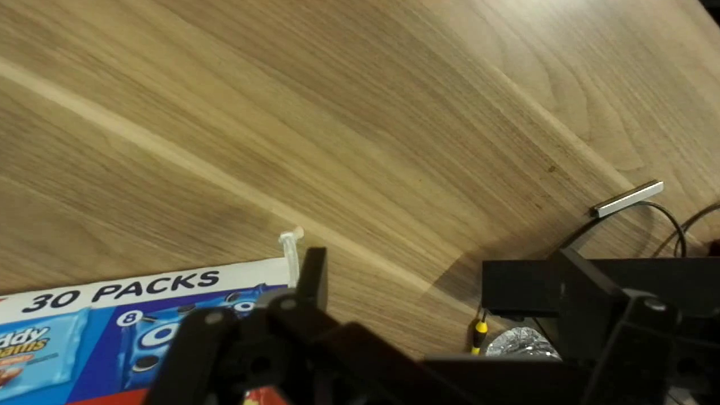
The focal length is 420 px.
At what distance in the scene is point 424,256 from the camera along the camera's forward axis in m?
0.36

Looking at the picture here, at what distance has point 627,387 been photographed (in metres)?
0.08

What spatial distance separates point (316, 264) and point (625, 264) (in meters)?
0.27

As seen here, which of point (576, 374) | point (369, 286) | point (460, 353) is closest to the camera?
point (576, 374)

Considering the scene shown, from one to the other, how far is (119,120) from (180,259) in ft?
0.37

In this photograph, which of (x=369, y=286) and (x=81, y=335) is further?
(x=369, y=286)

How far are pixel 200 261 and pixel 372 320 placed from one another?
0.16m

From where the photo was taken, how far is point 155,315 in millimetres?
276

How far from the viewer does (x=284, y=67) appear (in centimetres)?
27.2

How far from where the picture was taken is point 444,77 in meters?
0.29

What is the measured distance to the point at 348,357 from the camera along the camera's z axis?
0.284 feet

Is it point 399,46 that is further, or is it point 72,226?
point 72,226

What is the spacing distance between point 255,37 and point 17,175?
18.3 cm

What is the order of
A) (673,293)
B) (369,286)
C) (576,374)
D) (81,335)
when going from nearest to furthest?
(576,374)
(81,335)
(673,293)
(369,286)

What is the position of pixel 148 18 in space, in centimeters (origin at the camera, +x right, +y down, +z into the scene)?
(-12.6, -10.9, 24.8)

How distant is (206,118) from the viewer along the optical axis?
279 millimetres

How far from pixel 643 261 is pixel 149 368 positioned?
33.3cm

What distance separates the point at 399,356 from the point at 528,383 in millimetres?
28

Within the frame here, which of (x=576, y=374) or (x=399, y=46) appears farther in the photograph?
(x=399, y=46)

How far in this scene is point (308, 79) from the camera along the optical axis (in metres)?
0.28

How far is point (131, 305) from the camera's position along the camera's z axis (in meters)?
0.29

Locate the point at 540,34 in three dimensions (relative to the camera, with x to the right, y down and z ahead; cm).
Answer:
(12.5, -11.6, 28.8)

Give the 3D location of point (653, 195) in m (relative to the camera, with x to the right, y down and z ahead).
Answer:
(0.259, -0.006, 0.366)
